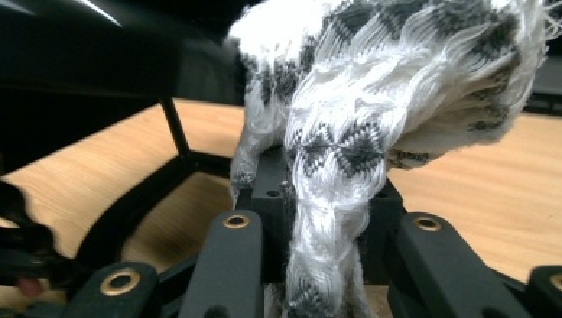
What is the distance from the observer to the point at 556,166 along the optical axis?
0.325 meters

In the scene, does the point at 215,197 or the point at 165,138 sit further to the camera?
the point at 165,138

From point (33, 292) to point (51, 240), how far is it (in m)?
0.037

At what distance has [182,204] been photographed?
1.173 feet

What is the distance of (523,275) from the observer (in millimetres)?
227

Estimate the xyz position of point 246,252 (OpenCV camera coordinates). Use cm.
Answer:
(-0.7, 1.9, 6.4)

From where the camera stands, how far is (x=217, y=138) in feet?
1.591

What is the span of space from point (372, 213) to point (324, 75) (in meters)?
0.037

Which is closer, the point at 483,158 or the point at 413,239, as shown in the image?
the point at 413,239

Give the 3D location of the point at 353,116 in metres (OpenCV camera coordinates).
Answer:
(0.017, -0.010, 0.073)

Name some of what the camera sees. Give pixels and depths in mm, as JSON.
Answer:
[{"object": "cloth", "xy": [386, 83], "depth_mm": 75}]

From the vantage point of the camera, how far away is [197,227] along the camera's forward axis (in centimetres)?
32.2

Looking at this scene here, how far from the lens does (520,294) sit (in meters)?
0.061

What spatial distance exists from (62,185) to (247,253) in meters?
0.471

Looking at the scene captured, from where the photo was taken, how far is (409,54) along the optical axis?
74 millimetres

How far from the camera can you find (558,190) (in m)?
0.297

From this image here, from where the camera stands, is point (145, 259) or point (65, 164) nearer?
point (145, 259)
